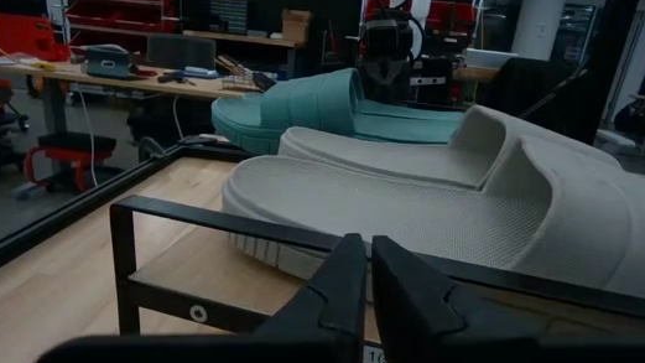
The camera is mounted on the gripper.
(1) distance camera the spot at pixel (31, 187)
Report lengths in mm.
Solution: Roughly 2582 millimetres from the viewpoint.
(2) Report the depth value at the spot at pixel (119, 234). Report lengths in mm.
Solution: That's 151 millimetres.
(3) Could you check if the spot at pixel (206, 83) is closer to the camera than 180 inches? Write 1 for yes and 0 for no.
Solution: 1
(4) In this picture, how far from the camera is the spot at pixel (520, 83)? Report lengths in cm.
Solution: Roughly 200.7 centimetres from the viewpoint.
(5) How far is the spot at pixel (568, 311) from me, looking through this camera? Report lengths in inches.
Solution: Close to 4.9 inches.
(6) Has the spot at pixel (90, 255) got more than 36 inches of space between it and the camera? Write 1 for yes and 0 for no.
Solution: 0
